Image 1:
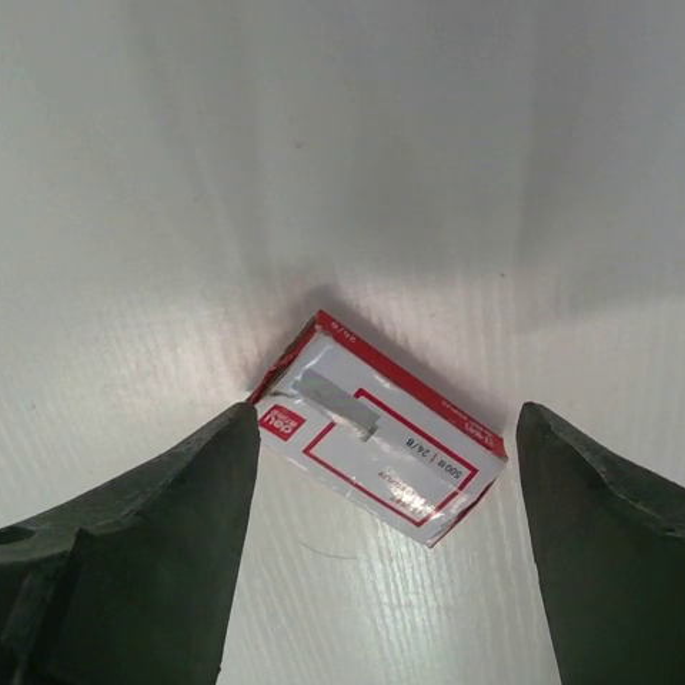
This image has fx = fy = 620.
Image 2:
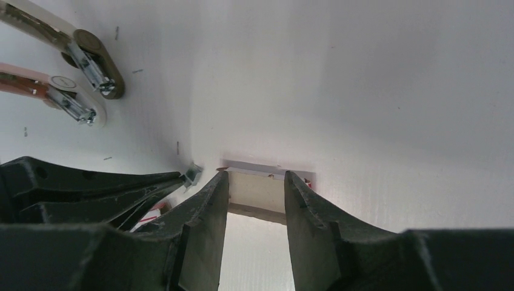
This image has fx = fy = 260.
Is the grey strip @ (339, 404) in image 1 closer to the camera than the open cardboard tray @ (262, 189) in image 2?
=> yes
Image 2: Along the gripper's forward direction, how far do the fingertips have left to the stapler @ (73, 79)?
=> 148 mm
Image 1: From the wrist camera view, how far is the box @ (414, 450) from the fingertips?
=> 23 mm
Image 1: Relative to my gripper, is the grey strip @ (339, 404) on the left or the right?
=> left
